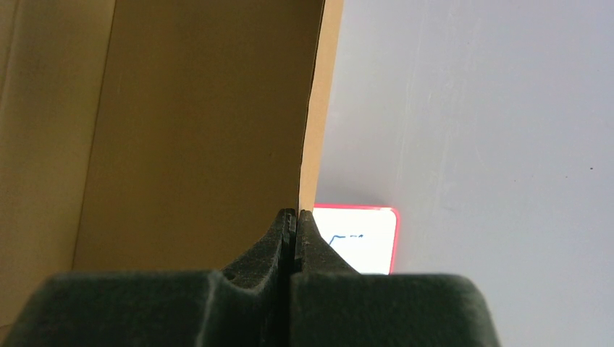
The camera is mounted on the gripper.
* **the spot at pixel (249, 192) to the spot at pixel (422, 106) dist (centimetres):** 39.7
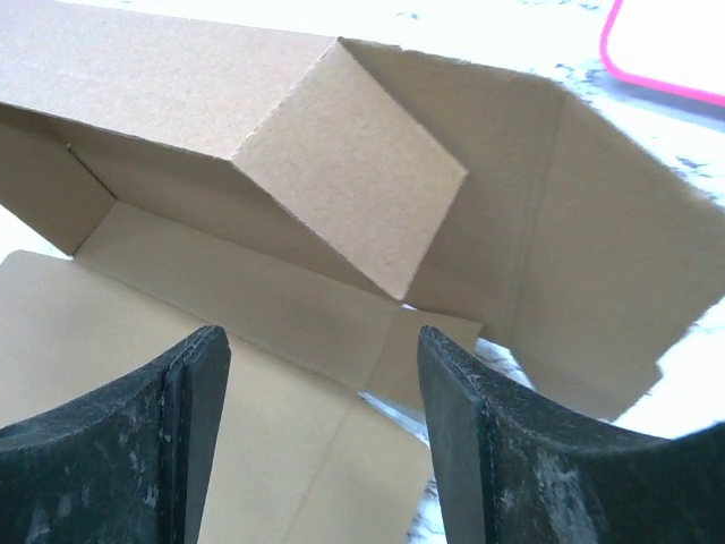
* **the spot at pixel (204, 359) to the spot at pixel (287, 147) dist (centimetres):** 5.9
